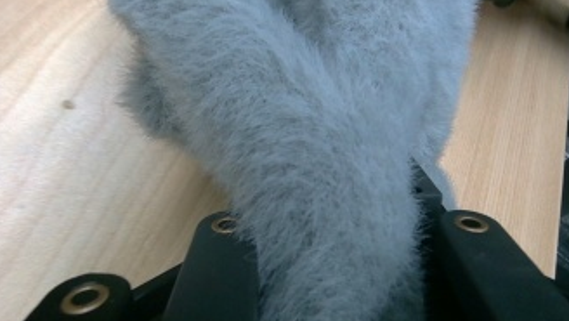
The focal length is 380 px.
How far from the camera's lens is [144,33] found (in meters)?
0.080

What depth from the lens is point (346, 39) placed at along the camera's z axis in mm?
84

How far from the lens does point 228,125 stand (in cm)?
7.6

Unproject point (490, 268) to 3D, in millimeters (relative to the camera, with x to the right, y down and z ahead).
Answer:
(35, 18, 61)

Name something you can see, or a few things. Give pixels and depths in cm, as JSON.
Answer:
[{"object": "grey mitten", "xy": [307, 139], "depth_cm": 7.4}]

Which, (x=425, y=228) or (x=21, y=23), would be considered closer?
(x=425, y=228)

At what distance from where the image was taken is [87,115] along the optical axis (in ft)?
0.482

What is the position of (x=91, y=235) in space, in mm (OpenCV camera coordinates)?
(-66, 25, 130)

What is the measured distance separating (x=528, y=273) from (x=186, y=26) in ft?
0.257

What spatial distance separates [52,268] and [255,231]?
87 mm

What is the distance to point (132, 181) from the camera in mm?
142

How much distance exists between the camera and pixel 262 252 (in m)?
0.071

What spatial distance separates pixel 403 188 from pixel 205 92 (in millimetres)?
46

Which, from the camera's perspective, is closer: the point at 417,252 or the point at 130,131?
the point at 417,252

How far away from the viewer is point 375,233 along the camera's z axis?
0.237 feet

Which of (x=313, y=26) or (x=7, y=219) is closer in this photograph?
(x=313, y=26)

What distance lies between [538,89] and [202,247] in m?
0.268

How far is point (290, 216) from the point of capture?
0.071 metres
